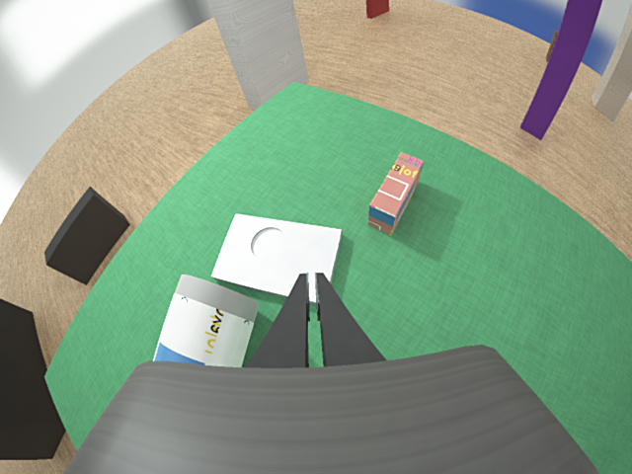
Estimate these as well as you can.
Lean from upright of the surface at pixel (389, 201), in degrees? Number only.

90

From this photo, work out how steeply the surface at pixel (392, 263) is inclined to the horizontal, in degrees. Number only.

0

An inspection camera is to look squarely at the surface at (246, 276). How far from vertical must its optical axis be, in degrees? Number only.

0

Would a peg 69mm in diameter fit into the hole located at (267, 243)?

No.

